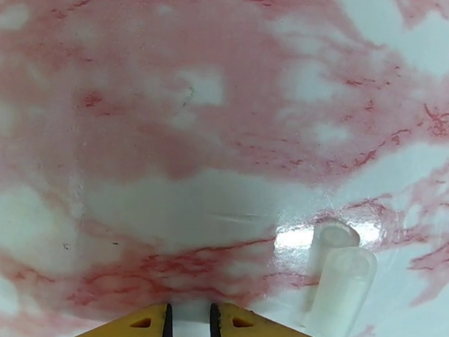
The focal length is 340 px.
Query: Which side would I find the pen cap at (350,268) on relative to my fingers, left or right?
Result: The answer is right.
